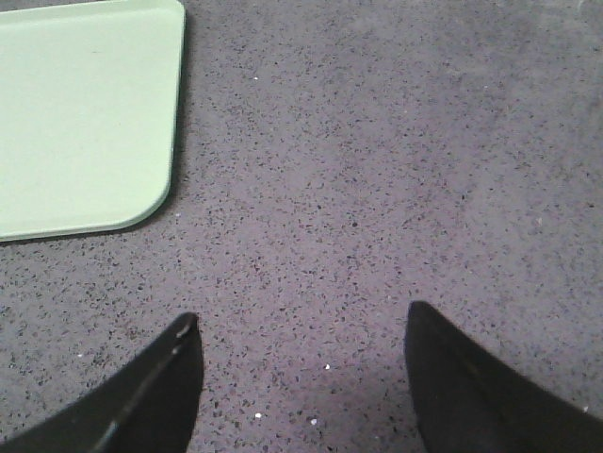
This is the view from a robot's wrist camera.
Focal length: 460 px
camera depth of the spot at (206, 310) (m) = 0.271
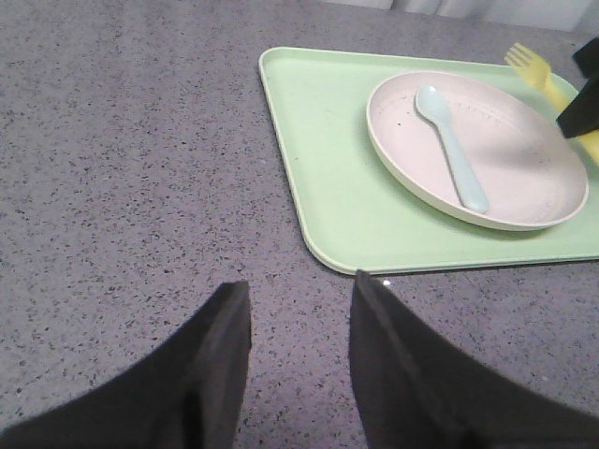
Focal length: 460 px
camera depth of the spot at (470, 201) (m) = 0.365
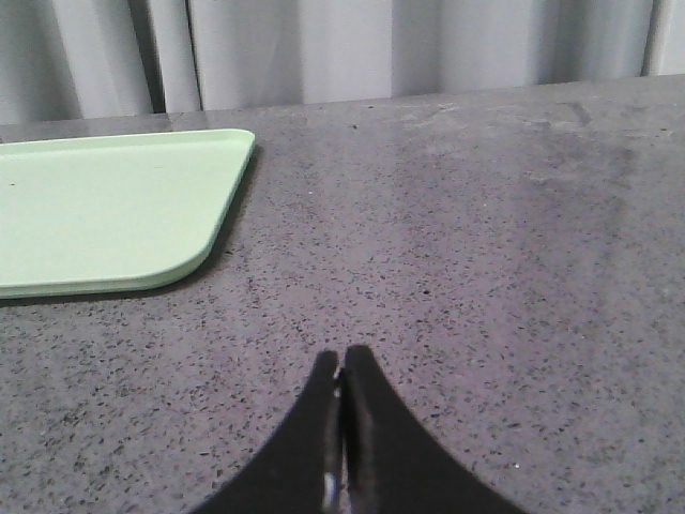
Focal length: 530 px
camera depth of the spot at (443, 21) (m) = 0.601
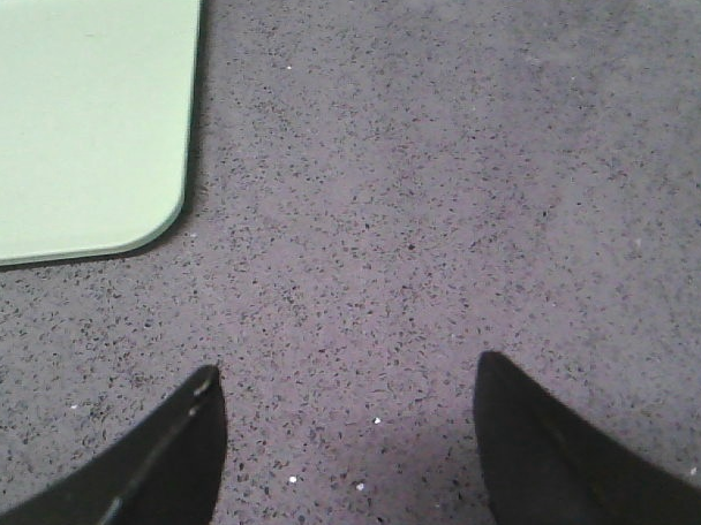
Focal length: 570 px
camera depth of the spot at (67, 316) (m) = 0.285
